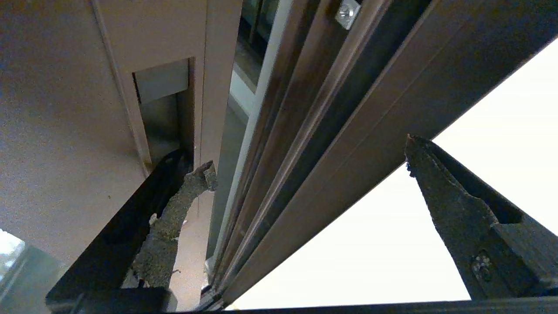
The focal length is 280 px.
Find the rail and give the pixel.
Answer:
(308, 137)

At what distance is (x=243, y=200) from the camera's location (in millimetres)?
384
